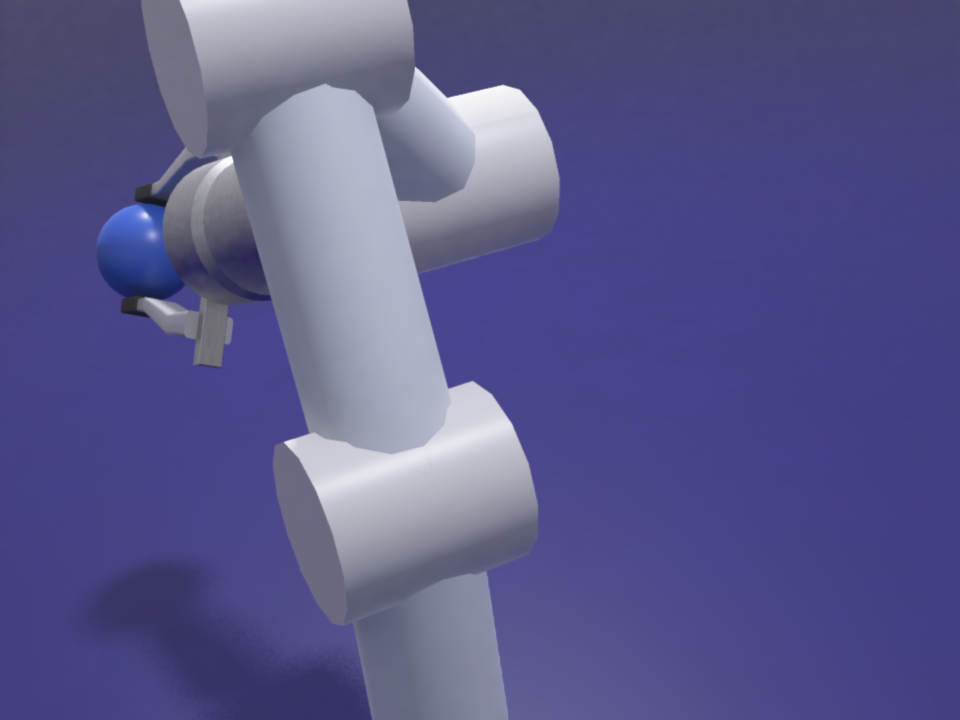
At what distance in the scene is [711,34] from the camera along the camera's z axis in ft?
6.415

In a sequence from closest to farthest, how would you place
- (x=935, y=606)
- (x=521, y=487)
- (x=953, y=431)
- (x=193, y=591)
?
1. (x=521, y=487)
2. (x=935, y=606)
3. (x=193, y=591)
4. (x=953, y=431)

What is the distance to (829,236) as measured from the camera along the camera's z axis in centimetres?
107.1

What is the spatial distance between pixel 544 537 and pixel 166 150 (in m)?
1.159

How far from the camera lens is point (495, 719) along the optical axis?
43.9 cm

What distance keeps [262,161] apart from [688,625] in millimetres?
324

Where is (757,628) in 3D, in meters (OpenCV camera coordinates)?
(0.124, 0.120, 0.599)

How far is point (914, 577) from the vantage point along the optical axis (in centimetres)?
61.9

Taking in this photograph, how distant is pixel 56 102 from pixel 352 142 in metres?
1.919

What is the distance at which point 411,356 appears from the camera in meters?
0.399

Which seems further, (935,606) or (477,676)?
(935,606)

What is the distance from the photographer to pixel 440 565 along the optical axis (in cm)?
40.1

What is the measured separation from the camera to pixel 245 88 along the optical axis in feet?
1.229

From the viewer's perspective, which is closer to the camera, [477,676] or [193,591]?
[477,676]

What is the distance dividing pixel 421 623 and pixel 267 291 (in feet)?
0.730

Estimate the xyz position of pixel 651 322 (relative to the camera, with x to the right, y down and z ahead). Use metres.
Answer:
(0.122, -0.027, 0.952)

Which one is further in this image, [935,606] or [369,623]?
[935,606]

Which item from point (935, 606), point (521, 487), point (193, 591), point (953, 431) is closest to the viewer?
point (521, 487)

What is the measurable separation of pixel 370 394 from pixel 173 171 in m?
0.319

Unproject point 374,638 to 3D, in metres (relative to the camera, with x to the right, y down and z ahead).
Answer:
(-0.033, 0.088, 0.421)

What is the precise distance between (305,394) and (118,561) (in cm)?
37.2

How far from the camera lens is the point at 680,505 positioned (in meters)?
0.708

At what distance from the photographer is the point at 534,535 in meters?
0.414
